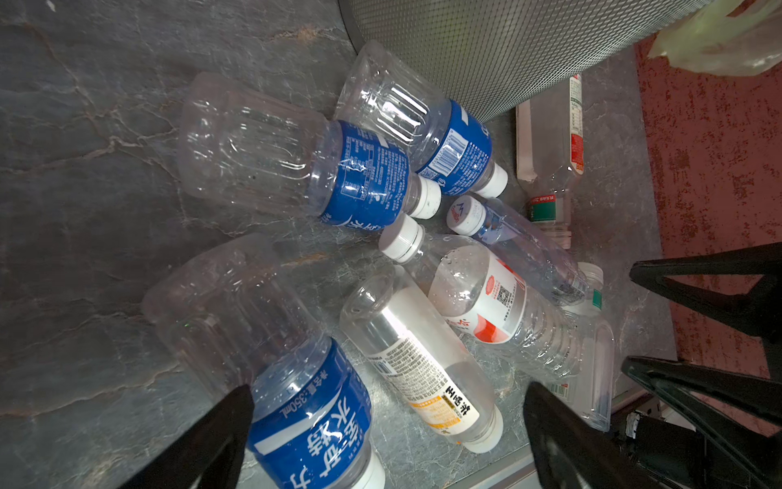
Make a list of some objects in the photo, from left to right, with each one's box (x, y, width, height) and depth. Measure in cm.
clear plastic bottle: [142, 234, 243, 255]; 12.3 cm
clear plastic bottle: [178, 73, 263, 157]; 13.2 cm
clear plastic bottle: [335, 40, 173, 158]; 20.4 cm
clear plastic bottle: [340, 266, 163, 187]; 17.3 cm
metal mesh basket: [340, 0, 370, 121]; 19.0 cm
clear plastic bottle: [379, 215, 202, 166]; 20.0 cm
clear plastic bottle: [446, 195, 141, 110]; 26.6 cm
clear plastic bottle: [519, 75, 65, 174]; 30.6 cm

